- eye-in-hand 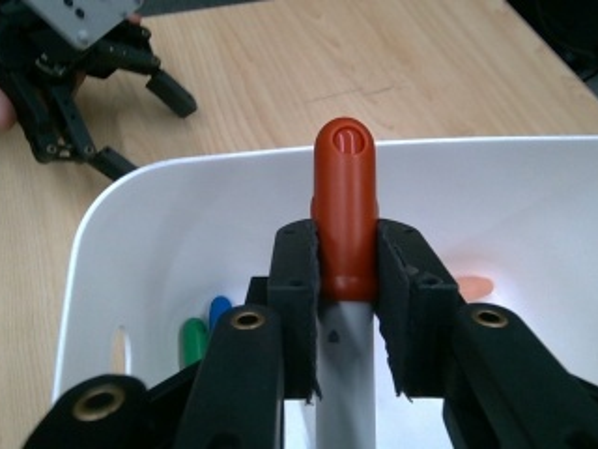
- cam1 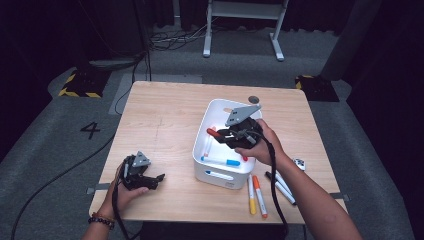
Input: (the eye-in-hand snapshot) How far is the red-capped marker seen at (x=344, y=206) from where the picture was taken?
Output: 10.2 cm
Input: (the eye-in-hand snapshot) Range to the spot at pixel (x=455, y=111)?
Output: 39.2 cm
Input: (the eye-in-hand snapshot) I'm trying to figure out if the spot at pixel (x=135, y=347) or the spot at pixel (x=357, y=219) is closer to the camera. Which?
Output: the spot at pixel (x=357, y=219)
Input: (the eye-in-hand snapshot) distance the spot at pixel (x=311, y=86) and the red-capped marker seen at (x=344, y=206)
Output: 31.3 cm
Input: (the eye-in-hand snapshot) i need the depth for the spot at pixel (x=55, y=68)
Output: 25.5 cm
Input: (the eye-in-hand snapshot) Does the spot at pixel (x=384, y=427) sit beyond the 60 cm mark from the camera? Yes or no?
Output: no
